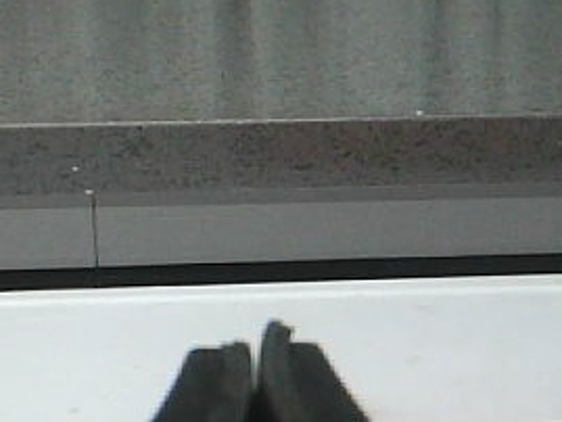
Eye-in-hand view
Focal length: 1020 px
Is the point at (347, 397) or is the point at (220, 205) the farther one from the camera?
The point at (220, 205)
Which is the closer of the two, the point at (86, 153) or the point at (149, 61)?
The point at (86, 153)
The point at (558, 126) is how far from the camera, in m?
0.546 meters
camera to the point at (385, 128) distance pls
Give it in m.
0.541 meters
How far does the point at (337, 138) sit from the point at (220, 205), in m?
0.075 meters
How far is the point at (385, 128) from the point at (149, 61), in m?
0.179 meters
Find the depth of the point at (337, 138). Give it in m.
0.541 meters
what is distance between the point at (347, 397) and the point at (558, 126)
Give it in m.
0.468 meters
